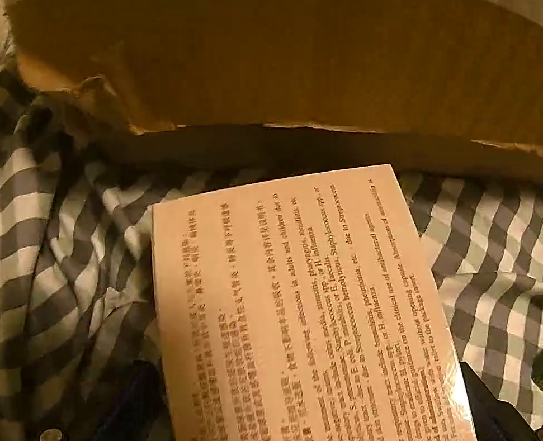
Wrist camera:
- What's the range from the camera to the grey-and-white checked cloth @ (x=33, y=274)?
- 104 mm.
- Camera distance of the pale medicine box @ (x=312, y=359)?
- Roughly 77 mm from the viewpoint.
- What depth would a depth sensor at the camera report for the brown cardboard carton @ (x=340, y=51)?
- The depth is 77 mm.
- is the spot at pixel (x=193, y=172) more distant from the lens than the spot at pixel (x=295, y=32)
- yes
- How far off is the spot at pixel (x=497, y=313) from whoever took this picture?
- That's 117 mm.
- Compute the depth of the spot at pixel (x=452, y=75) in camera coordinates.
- Maybe 79 mm.
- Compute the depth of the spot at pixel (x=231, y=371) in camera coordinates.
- That's 77 mm.
